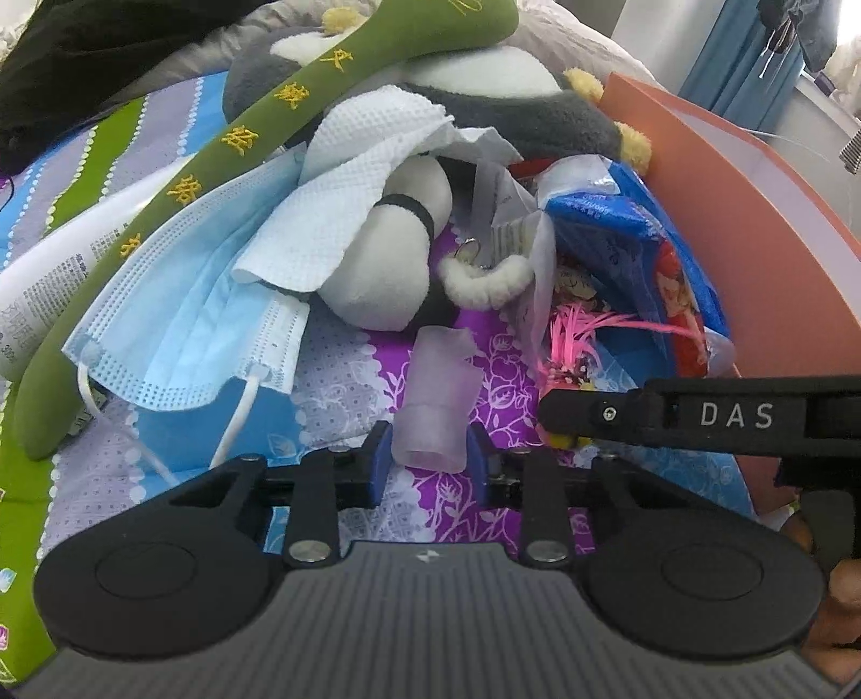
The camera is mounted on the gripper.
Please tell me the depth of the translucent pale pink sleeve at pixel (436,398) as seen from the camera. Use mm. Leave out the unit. 159
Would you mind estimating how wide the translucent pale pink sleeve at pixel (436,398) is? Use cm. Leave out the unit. 3.1
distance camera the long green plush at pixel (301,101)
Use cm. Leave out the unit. 17.7
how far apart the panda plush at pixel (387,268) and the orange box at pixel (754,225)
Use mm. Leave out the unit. 215
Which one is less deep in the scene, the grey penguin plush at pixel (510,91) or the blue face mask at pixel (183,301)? blue face mask
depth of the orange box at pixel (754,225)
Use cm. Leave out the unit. 17.5
